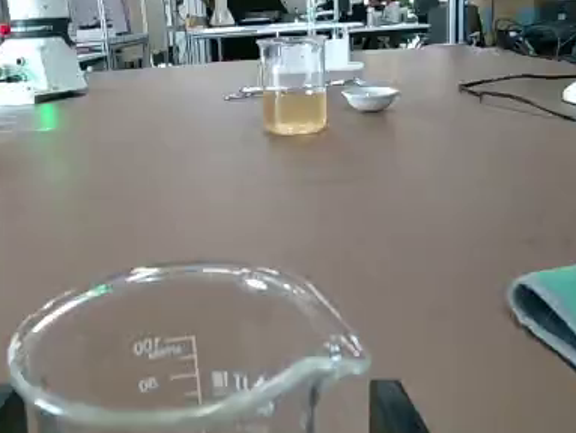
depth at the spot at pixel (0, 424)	0.135 m.
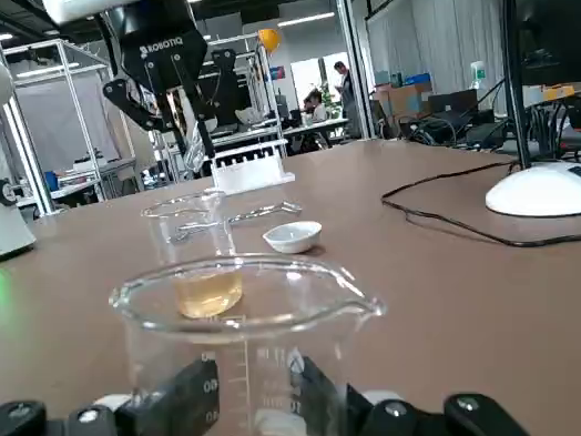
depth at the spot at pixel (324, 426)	0.121 m.
